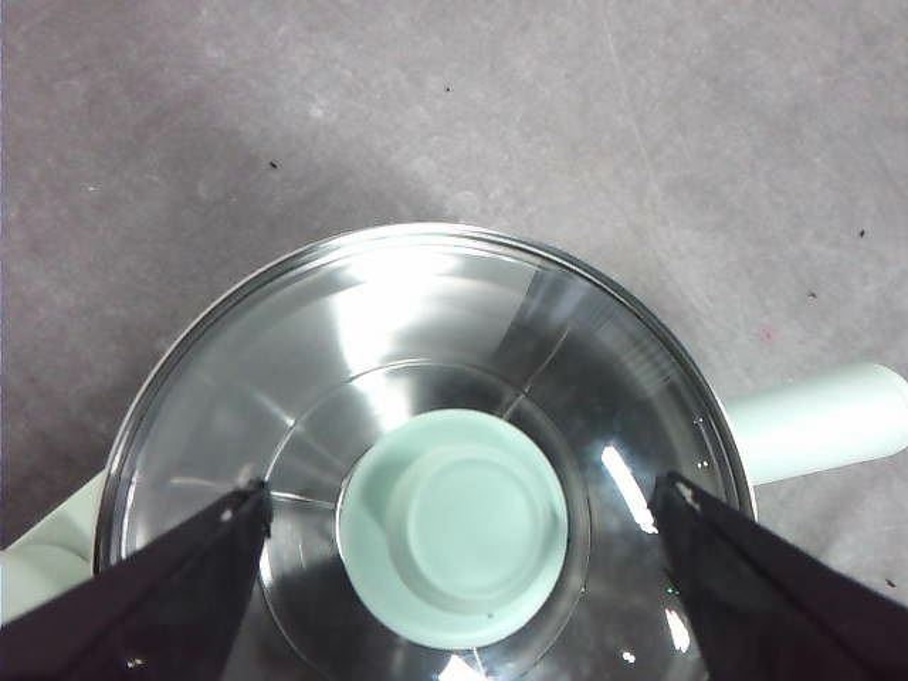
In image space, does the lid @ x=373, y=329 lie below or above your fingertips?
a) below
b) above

b

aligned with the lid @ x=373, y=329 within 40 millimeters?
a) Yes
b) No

a

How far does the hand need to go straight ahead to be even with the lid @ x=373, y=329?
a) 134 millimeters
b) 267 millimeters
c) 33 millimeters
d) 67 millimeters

d

